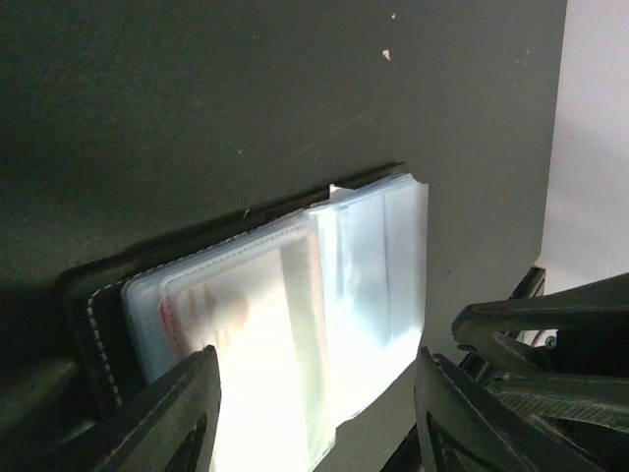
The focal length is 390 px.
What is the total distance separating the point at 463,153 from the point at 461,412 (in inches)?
9.08

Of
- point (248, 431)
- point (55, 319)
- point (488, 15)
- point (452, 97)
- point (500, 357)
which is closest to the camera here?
point (55, 319)

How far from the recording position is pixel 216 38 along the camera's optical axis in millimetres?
103

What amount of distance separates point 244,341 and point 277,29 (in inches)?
3.75

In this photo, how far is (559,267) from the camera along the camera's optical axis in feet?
2.124

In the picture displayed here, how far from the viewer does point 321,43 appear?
13.6 centimetres

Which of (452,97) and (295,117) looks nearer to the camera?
(295,117)

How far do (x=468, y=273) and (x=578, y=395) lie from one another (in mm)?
198

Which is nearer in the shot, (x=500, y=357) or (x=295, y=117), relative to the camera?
(x=295, y=117)

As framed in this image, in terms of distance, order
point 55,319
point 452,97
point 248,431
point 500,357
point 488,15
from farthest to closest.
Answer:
point 488,15
point 452,97
point 500,357
point 248,431
point 55,319

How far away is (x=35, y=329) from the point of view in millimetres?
78

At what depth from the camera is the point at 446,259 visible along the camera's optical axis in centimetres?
26.4

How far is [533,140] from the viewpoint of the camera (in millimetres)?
444

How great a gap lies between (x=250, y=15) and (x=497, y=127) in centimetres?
27.6

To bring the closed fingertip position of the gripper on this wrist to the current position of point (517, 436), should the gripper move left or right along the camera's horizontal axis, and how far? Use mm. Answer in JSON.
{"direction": "right", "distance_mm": 29}

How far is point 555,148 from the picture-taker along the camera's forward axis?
60.0 centimetres

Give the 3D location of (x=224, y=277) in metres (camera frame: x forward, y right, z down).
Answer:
(0.103, -0.024, 0.010)

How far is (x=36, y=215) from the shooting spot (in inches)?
2.99

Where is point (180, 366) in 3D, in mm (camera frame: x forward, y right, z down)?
(80, -28, 27)

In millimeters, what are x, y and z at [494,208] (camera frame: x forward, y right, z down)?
(349, 163, -27)

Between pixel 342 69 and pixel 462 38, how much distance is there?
136 millimetres

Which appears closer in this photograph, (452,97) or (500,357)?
(500,357)

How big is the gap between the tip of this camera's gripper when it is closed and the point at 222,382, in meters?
0.029

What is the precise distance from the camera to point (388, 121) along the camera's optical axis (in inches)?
7.06

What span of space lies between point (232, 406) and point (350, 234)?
7.3cm

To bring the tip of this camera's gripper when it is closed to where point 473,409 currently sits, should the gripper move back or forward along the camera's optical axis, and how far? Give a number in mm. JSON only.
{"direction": "back", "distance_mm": 33}

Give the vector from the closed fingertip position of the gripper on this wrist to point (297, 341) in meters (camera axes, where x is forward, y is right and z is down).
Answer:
(0.034, -0.007, 0.001)
